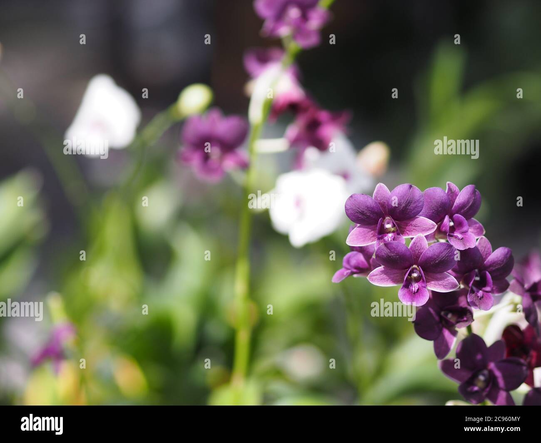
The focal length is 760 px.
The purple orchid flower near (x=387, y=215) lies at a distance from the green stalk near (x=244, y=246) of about 20.1 cm.
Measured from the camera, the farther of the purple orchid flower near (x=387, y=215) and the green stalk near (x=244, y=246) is the green stalk.
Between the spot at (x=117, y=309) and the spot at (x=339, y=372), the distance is 24.9 cm.
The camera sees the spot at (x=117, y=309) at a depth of 81.8 cm.
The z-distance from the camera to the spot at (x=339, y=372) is 75.0 cm.
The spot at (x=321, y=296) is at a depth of 82.5 cm.
